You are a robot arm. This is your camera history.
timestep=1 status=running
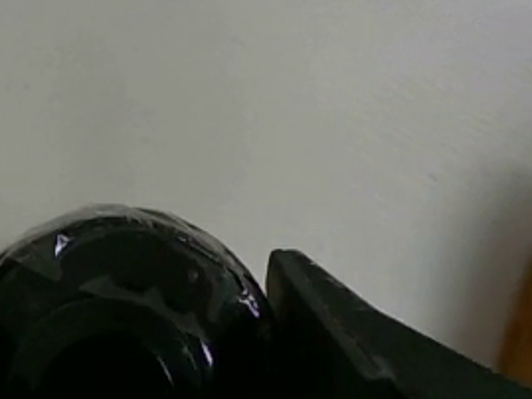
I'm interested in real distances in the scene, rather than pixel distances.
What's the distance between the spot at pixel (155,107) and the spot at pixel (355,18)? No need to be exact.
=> 0.09 m
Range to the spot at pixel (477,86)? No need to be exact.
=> 0.33 m
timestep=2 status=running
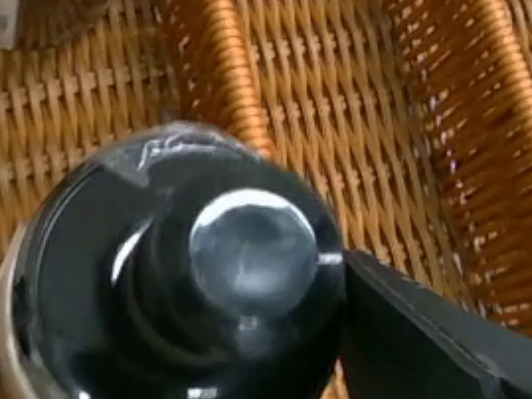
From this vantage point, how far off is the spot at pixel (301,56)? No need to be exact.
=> 0.27 m
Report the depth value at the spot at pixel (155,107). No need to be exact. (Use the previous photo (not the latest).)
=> 0.30 m
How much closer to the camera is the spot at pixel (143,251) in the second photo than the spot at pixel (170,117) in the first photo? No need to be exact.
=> 0.19 m
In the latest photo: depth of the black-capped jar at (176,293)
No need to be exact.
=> 0.10 m
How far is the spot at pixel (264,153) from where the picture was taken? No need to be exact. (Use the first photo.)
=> 0.30 m
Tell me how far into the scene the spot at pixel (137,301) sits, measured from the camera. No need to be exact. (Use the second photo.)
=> 0.11 m
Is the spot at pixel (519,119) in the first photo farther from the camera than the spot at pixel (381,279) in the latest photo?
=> Yep
